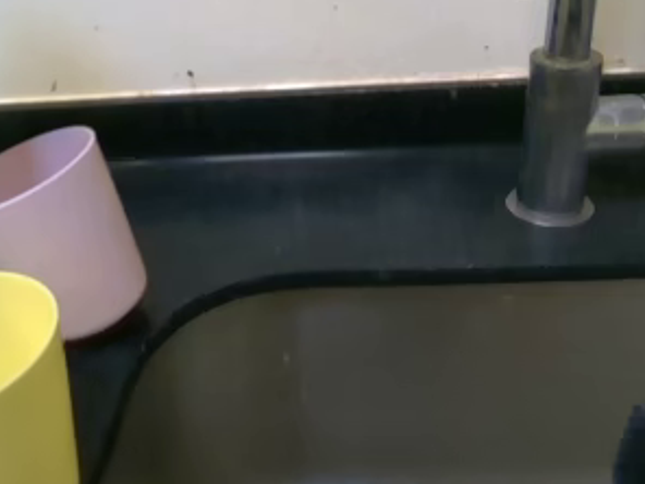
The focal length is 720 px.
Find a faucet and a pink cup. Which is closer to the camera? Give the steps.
Faucet: at (582, 123), depth ≈ 38.3 cm
Pink cup: at (49, 234), depth ≈ 29.9 cm
Depths: 29.9 < 38.3
Closer to the camera: pink cup
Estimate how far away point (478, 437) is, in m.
0.419
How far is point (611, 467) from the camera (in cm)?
41.4
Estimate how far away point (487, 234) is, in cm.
40.5
